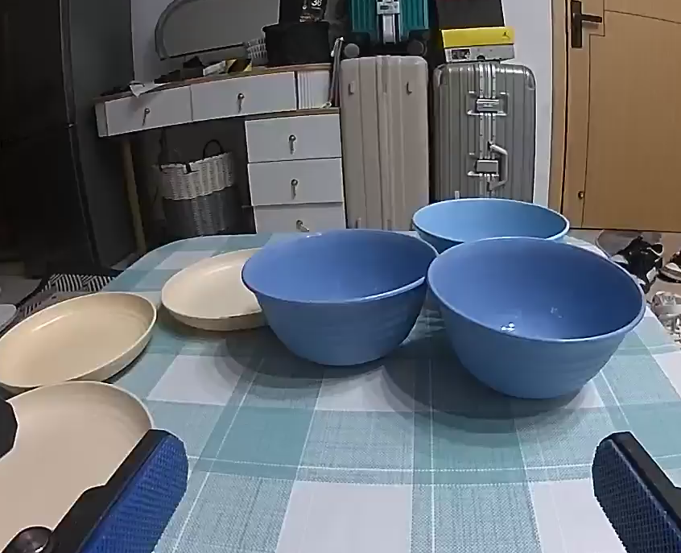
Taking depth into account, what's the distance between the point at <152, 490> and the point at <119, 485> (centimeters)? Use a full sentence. Taking depth into account, the point at <152, 490> and the point at <119, 485> are 1.0 cm apart.
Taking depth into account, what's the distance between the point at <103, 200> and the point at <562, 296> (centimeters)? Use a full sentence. Taking depth into account, the point at <103, 200> and the point at <562, 296> are 201.7 cm apart.
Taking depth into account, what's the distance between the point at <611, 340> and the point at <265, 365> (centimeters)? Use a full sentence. Taking depth into account, the point at <611, 340> and the point at <265, 365> are 29.0 cm apart.
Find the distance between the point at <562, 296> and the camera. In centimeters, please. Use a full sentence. The distance between the camera and the point at <562, 296> comes out to 40.6 cm.
